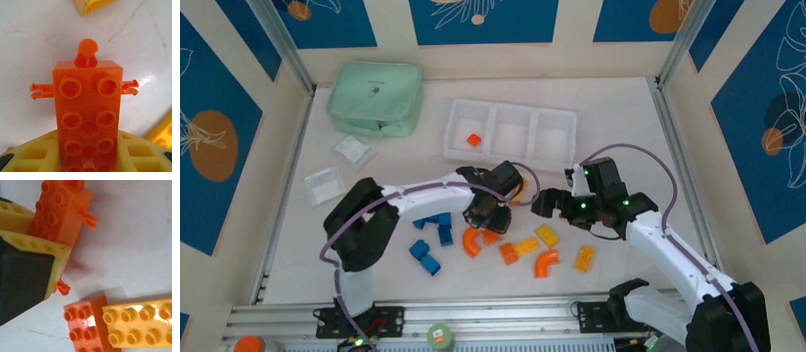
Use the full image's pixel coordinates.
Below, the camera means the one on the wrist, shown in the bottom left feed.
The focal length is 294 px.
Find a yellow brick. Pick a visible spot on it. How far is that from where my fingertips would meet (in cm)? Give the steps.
Where the fingertips would meet: at (103, 334), depth ≈ 9.4 cm
Yellow brick: at (149, 323), depth ≈ 19.8 cm
Ahead = object depth − fingertip depth = 19.8 − 9.4 = 10.4 cm
Right of the fingertips ≈ 3.3 cm
Down from the fingertips ≈ 3.0 cm
Distance = √(ahead² + right² + down²) = √(10.4² + 3.3² + 3.0²) = 11.3 cm
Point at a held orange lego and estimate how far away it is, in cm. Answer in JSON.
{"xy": [58, 204], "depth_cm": 20.1}
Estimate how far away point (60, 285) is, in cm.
23.9
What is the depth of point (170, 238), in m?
0.194
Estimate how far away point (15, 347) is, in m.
0.326
